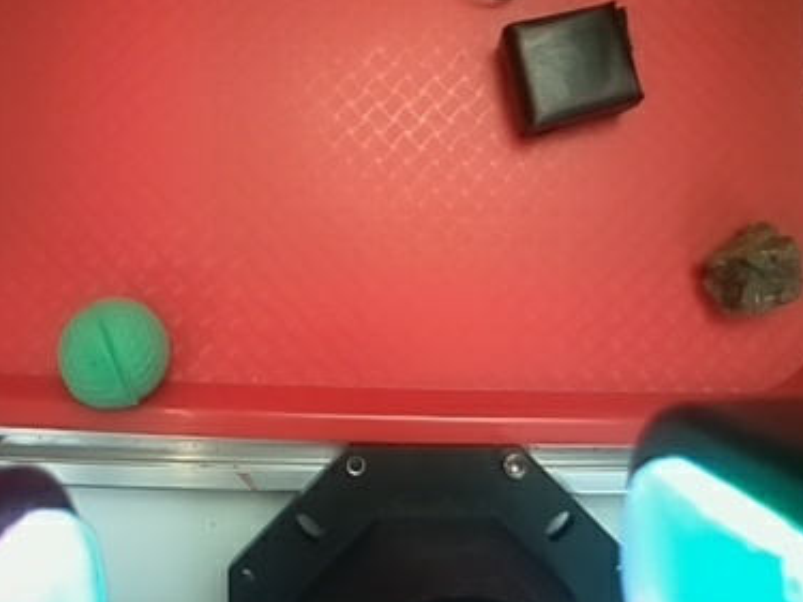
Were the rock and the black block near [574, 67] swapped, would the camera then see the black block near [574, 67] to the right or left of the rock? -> right
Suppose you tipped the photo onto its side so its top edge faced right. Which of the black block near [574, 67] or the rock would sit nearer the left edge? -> the rock
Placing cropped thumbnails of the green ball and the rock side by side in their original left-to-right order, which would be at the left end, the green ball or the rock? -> the green ball
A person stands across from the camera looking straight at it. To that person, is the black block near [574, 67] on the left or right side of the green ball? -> left
